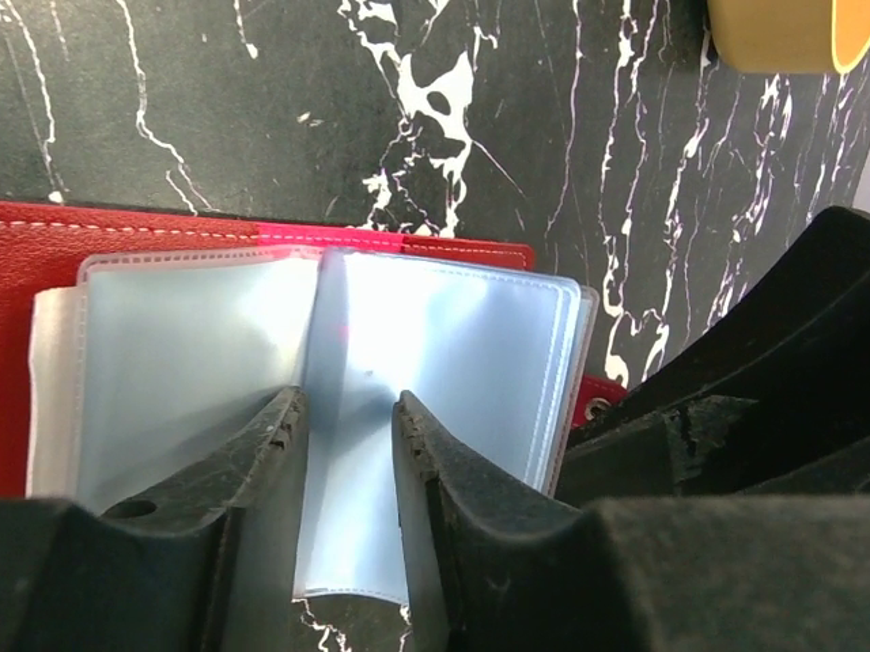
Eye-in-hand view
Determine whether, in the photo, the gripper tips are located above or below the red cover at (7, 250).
below
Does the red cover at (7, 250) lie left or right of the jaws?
left
